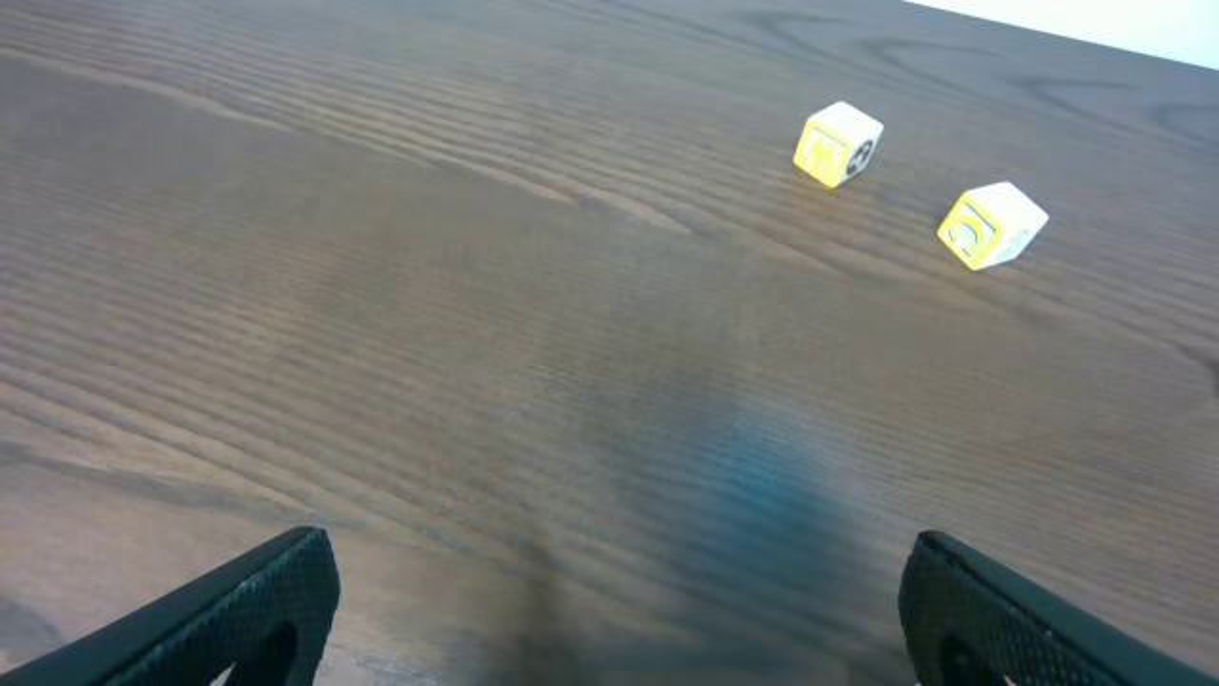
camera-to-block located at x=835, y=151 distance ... 329 millimetres
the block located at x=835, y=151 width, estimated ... 40 millimetres
